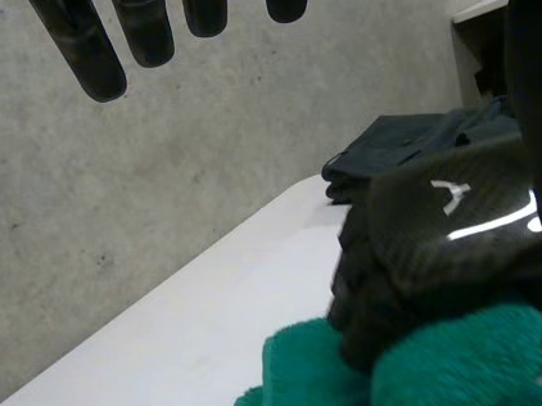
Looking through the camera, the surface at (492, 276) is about 193 millimeters away.
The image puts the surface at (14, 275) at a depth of 611 millimeters.
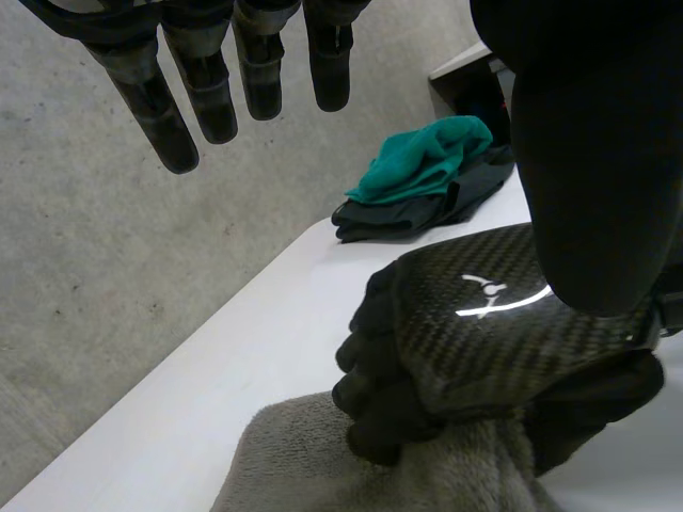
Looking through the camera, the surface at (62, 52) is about 615 millimeters away.
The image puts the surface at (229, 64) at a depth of 865 millimeters.
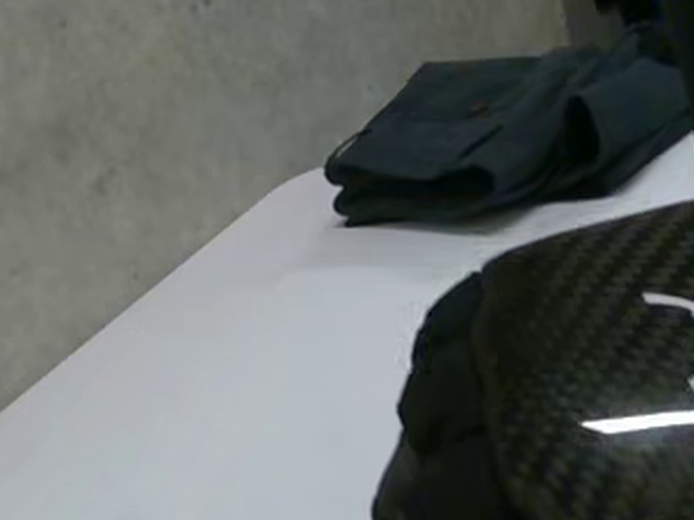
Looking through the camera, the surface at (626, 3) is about 1860 millimeters away.
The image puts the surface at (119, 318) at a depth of 776 millimeters.
